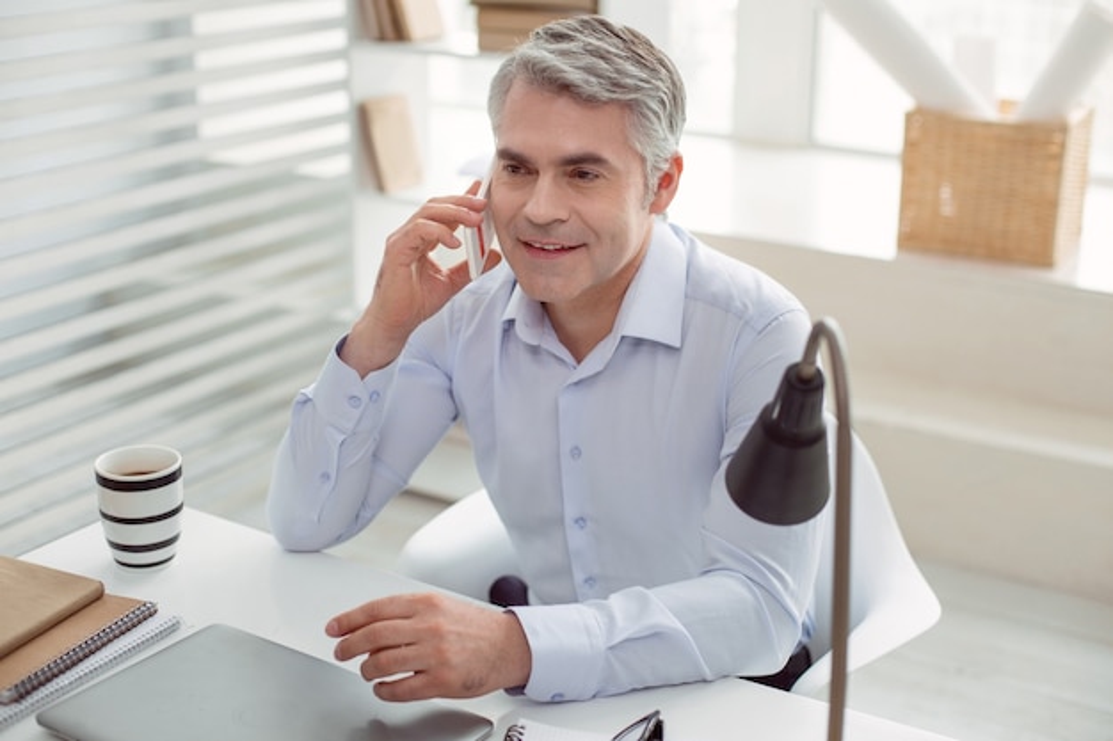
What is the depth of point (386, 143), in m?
3.605
